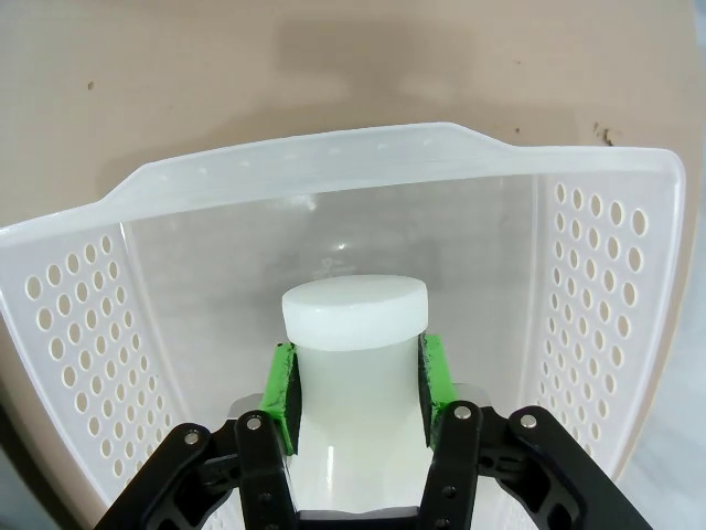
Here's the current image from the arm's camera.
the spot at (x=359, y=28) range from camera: 13.3 centimetres
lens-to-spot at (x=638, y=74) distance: 13.6 centimetres
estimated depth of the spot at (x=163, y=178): 8.2 centimetres
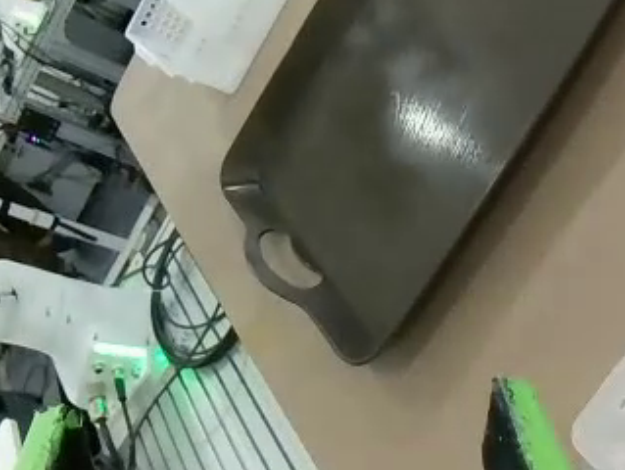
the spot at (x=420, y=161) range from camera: 48.4 centimetres
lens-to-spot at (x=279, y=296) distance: 56.6 centimetres
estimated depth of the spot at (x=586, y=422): 26.4 centimetres
